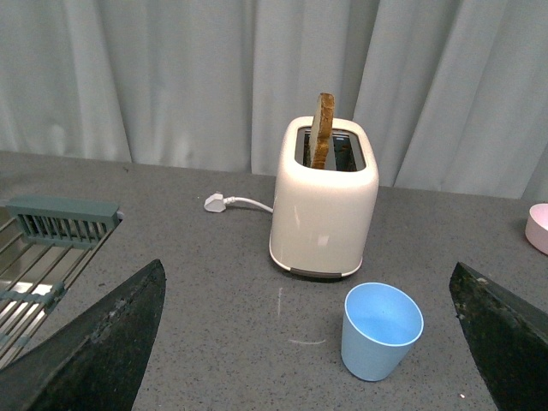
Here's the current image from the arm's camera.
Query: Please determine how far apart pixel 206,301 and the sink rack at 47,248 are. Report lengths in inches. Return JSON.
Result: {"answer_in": 13}
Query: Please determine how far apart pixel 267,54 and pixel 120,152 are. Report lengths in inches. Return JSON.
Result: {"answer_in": 15}
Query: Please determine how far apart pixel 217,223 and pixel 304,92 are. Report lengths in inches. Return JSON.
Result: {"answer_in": 11}
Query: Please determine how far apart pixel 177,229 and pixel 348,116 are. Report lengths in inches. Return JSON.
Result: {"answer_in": 15}
